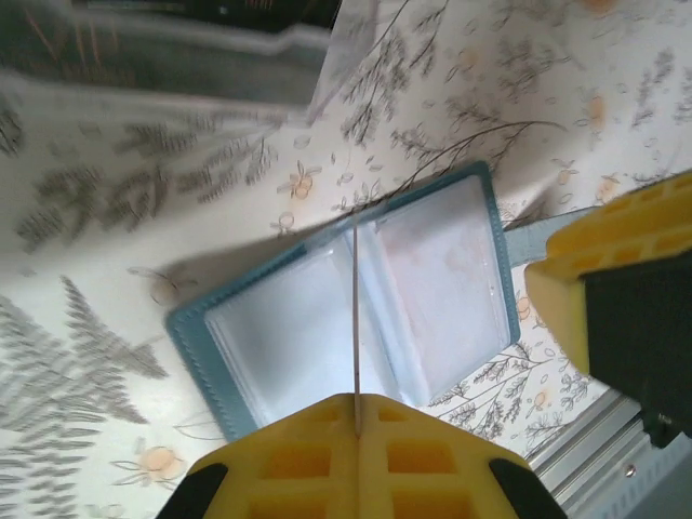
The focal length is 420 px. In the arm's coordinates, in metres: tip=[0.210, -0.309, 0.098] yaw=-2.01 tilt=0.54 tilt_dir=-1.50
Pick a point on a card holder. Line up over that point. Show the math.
Card holder: pixel (265, 346)
Spot straight below the gripper: (260, 312)
Gap right in the picture ≈ 0.002 m
Gap up in the picture ≈ -0.016 m
Picture right, in the arm's axes = (cos(yaw), sin(yaw)) = (cos(-2.01), sin(-2.01)) = (-0.425, -0.905)
Picture up, in the arm's axes = (-sin(yaw), cos(yaw)) = (0.905, -0.425)
Move = gap right × picture right + gap up × picture up = 0.002 × (-0.425, -0.905) + (-0.016) × (0.905, -0.425) = (-0.015, 0.005) m
New position = tip + move = (0.210, -0.309) + (-0.015, 0.005) = (0.195, -0.304) m
Length of the move = √((-0.015)² + 0.005²) = 0.016 m
Lined up already (within 0.02 m)? 0.016 < 0.02, so yes
